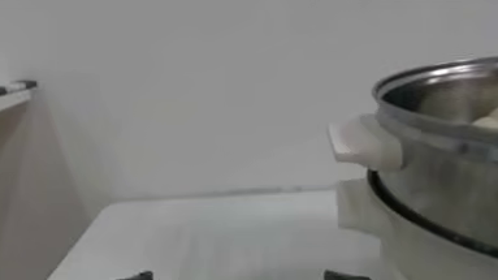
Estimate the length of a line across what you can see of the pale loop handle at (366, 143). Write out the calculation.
Actual span ≈ 4.9 cm
Edge pixels: (332, 143), (401, 143)
Apparent span = 401 - 332 = 69 px
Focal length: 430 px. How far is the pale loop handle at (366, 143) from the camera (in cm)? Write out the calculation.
Distance = focal length * actual span / apparent span = 430 * 4.9 / 69 = 30.5 cm
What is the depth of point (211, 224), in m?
0.632
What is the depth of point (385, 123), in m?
0.303
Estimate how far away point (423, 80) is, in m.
0.399
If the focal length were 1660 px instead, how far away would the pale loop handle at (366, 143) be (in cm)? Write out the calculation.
Distance = focal length * actual span / apparent span = 1660 * 4.9 / 69 = 117.9 cm
